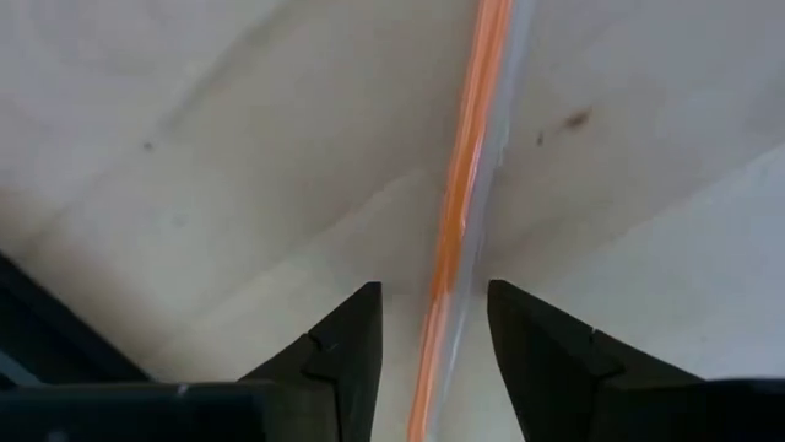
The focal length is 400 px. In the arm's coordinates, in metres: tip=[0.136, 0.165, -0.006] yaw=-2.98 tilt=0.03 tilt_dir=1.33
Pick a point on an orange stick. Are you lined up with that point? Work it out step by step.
Orange stick: at (492, 25)
Spot straight below the gripper: (430, 279)
Gap right in the image ~ 0.012 m
Gap up in the image ~ 0.067 m
Image right, in the arm's axes = (cos(yaw), sin(yaw)) = (cos(-2.98), sin(-2.98)) = (-0.987, -0.161)
Image up, in the arm's axes = (-sin(yaw), cos(yaw)) = (0.161, -0.987)
Move = gap right * image right + gap up * image up = 0.012 * (-0.987, -0.161) + 0.067 * (0.161, -0.987) = (-0.001, -0.068) m
Target = tip + move = (0.136, 0.165) + (-0.001, -0.068) = (0.135, 0.097) m
Distance to move = sqrt((-0.001)**2 + (-0.068)**2) = 0.068 m
Lined up (within 0.02 m)? 0.068 >= 0.02, so no
